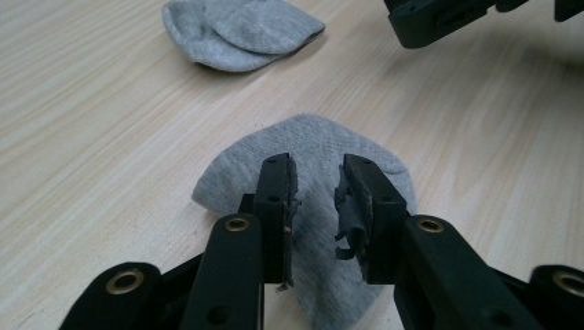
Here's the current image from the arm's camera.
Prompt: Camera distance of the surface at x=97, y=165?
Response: ~5.7 inches.

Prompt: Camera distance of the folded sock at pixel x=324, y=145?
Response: ~4.3 inches.

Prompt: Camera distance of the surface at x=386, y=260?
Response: ~3.0 inches.

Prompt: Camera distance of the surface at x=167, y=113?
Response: ~6.5 inches.

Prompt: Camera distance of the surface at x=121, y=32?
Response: ~7.8 inches.

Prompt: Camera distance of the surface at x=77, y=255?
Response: ~4.9 inches.

